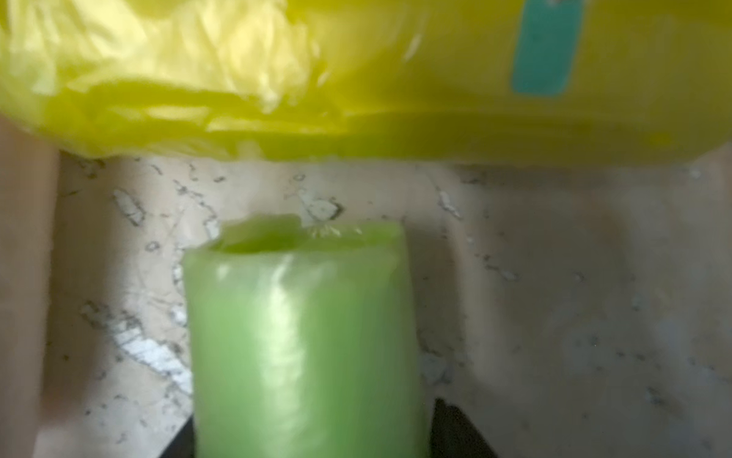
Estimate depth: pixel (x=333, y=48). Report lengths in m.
Looks like 0.060 m.
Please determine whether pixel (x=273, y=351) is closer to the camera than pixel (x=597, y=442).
Yep
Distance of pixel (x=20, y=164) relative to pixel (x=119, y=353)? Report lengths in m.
I'd say 0.052 m.
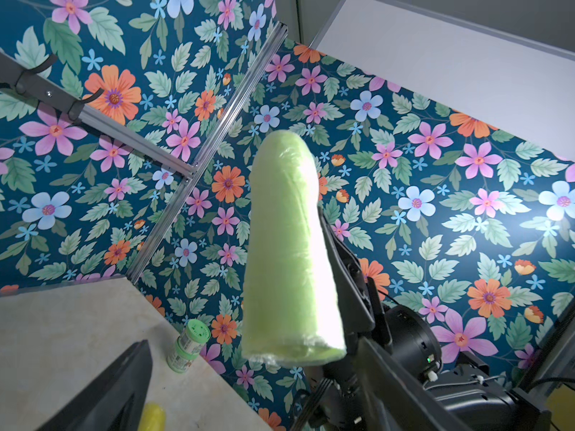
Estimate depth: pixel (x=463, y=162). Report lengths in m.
Looks like 0.720 m.
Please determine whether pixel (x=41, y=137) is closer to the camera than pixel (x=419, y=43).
Yep
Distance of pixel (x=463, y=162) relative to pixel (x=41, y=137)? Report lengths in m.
I'd say 0.976 m.
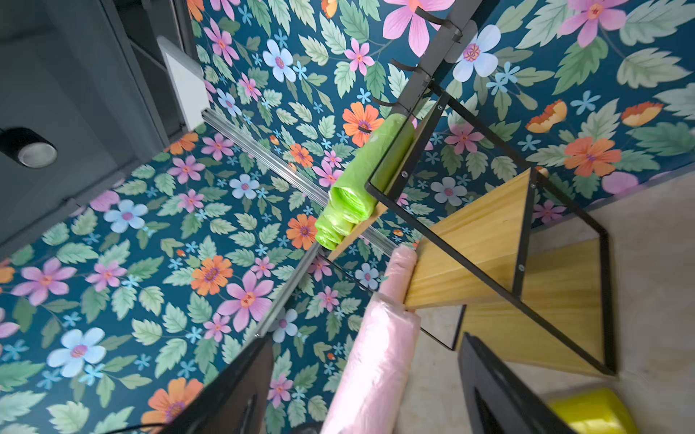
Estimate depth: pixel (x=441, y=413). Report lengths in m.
Looks like 0.474 m.
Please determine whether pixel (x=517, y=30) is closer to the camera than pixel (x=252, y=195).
Yep
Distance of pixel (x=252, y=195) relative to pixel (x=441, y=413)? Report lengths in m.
I'd say 0.735 m.
